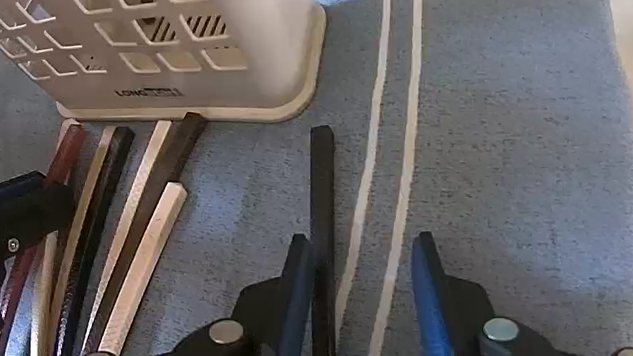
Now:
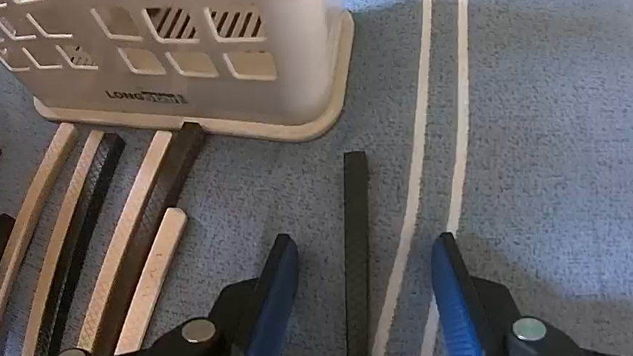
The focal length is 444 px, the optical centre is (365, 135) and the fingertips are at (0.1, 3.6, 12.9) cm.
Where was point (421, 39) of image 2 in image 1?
[382, 24]
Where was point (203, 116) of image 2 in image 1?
[198, 106]
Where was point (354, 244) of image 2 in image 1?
[319, 203]
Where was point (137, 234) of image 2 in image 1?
[142, 206]
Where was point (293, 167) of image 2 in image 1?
[272, 144]
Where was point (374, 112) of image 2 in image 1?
[340, 91]
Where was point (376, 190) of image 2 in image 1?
[341, 157]
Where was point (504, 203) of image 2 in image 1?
[455, 157]
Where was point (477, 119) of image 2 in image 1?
[428, 85]
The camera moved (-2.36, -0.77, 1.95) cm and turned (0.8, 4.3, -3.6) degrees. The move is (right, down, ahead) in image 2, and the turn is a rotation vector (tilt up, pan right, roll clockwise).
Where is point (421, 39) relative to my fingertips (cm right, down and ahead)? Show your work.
In image 1: (382, 24)
Lens distortion: small
Without the rotation = (382, 24) rotated by (-0.8, -4.3, 3.6) degrees = (355, 31)
Disparity in x = 355 − 421 = -66 px
Pixels from centre = 355 − 365 = -10 px
Depth = (focal length × move right − pixels from centre × move ahead) / disparity = (444 × (-2.36) − (-10) × 1.95) / (-66) = (-1047.84 − (-19.5)) / (-66) = -1028.34 / (-66) = 15.6 cm
Right of the camera = (x − centre x) × depth / focal length = (421 − 365) × 15.6 / 444 = 2.0 cm
Down from the camera = (y − centre y) × depth / focal length = (39 − 135) × 15.6 / 444 = -3.4 cm
Offset = (right, down, depth) − fingertips = (2.0, -3.4, 15.6) − (0.1, 3.6, 12.9) = (1.9, -7.0, 2.7) cm
Is that point where the fingertips would close? no
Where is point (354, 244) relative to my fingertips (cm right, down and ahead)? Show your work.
In image 1: (319, 203)
Lens distortion: small
Without the rotation = (319, 203) rotated by (-0.8, -4.3, 3.6) degrees = (280, 206)
Disparity in x = 280 − 354 = -74 px
Pixels from centre = 280 − 365 = -85 px
Depth = (focal length × move right − pixels from centre × move ahead) / disparity = (444 × (-2.36) − (-85) × 1.95) / (-74) = (-1047.84 − (-165.75)) / (-74) = -882.09 / (-74) = 11.9 cm
Right of the camera = (x − centre x) × depth / focal length = (354 − 365) × 11.9 / 444 = -0.3 cm
Down from the camera = (y − centre y) × depth / focal length = (244 − 135) × 11.9 / 444 = 2.9 cm
Offset = (right, down, depth) − fingertips = (-0.3, 2.9, 11.9) − (0.1, 3.6, 12.9) = (-0.4, -0.7, -1.0) cm
Is that point where the fingertips would close? yes
